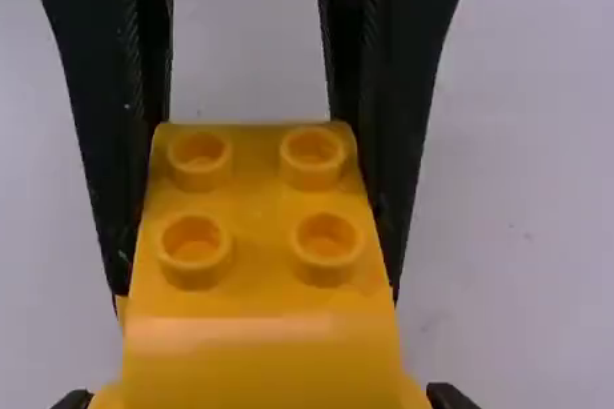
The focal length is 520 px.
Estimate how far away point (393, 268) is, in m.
0.090
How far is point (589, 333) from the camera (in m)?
0.125
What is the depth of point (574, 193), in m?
0.155
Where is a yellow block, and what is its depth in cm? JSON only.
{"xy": [263, 369], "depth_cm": 6.3}
